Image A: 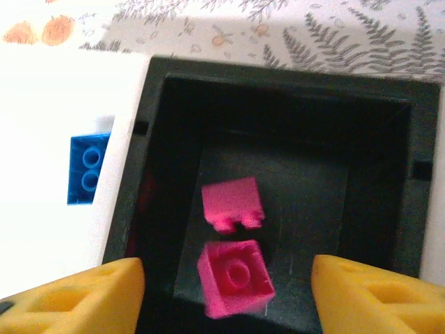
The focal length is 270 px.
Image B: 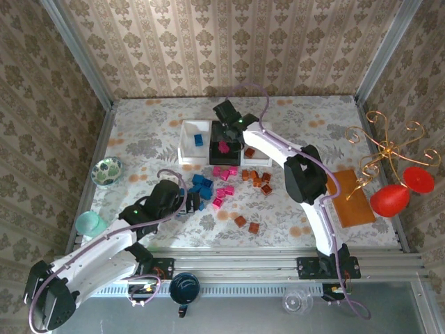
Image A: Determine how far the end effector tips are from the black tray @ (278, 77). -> 7.7 centimeters
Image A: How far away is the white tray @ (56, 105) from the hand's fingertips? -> 20.8 centimeters
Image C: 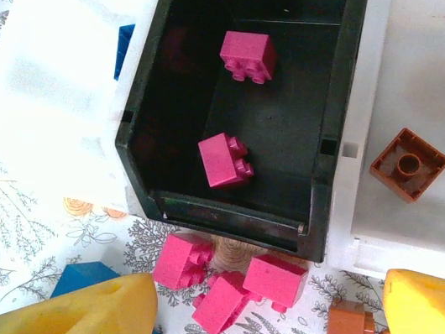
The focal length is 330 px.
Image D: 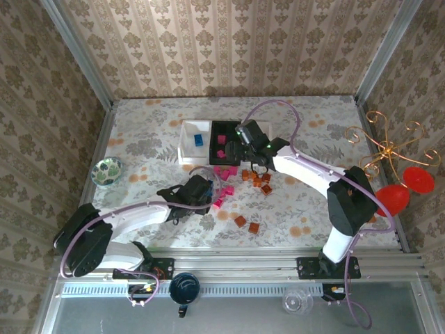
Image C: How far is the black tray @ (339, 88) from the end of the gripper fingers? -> 10.0 centimeters
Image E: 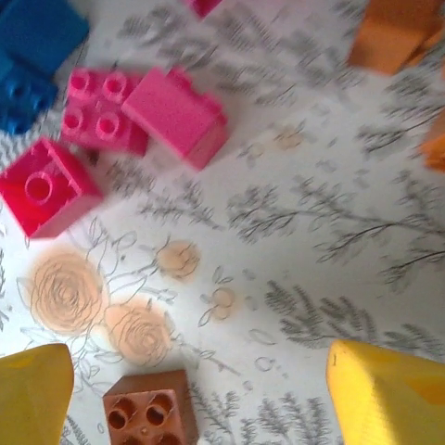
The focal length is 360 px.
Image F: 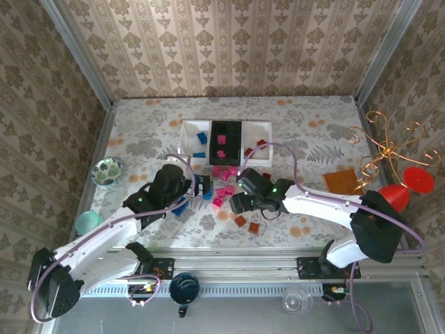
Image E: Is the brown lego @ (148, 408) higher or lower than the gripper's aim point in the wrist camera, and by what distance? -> down by 5.5 centimeters
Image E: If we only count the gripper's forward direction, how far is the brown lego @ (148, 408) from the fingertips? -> 2.8 centimeters
